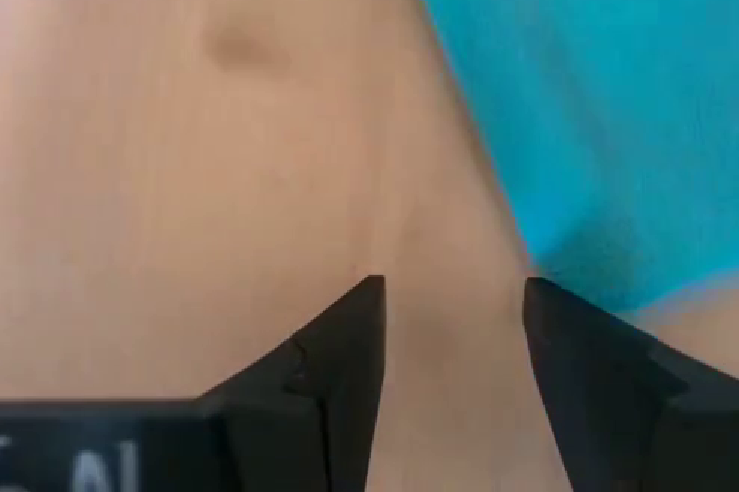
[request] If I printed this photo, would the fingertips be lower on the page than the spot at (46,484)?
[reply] no
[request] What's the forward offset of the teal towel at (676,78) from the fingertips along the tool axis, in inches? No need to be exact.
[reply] 1
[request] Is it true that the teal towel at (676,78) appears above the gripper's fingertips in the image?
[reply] yes
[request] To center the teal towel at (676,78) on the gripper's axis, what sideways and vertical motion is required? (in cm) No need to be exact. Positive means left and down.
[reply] [-5, -5]
